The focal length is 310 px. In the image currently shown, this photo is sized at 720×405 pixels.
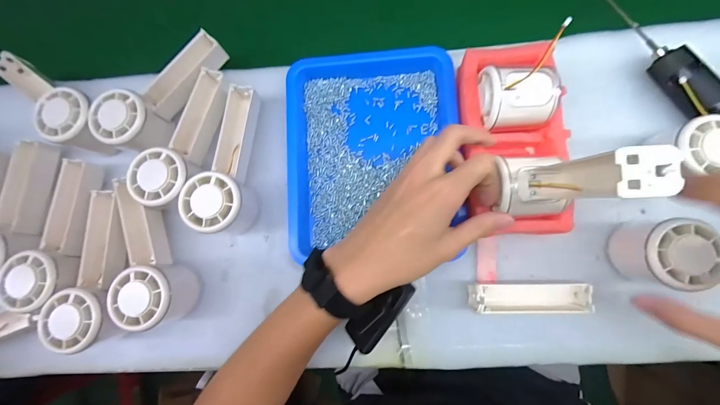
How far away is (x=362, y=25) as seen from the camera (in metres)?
0.586

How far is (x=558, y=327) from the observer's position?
301 mm

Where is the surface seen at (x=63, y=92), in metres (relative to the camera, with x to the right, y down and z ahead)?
(-0.293, -0.109, 0.309)

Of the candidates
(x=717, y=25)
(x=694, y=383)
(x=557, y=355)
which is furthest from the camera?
(x=694, y=383)

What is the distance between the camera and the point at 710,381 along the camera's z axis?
1.911 ft

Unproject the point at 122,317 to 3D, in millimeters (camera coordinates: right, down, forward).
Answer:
(-211, 103, 277)

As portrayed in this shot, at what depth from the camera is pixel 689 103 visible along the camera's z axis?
11.66 inches

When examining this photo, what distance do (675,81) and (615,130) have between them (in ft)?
0.199

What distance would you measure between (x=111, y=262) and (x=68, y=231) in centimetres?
5.2

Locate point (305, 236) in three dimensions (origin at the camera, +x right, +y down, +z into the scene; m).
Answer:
(-0.057, 0.035, 0.325)

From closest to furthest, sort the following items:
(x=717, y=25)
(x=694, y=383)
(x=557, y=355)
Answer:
(x=557, y=355) < (x=717, y=25) < (x=694, y=383)

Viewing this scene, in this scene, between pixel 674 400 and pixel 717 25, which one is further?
pixel 674 400

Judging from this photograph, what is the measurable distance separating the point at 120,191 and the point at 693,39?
2.092 ft

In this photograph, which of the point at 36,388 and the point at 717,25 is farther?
the point at 36,388

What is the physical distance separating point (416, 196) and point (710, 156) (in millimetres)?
248

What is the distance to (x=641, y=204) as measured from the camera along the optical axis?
31.4 centimetres

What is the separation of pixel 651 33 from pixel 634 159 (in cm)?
33.9

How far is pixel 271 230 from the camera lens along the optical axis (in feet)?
1.122

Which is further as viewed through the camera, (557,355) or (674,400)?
(674,400)

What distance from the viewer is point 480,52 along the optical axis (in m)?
0.304

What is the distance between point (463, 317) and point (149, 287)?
11.64 inches

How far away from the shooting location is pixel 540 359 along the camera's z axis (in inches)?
11.87

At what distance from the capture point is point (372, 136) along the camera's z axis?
0.341 m
